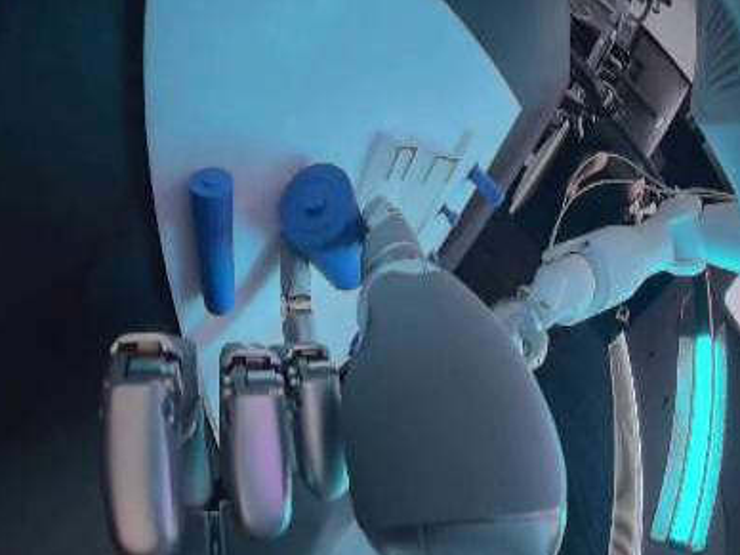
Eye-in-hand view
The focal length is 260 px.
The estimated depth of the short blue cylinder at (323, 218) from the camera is 107 mm.
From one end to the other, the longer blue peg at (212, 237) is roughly 47 mm.
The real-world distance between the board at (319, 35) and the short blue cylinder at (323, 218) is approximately 59 mm.
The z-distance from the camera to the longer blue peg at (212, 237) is 76 mm.
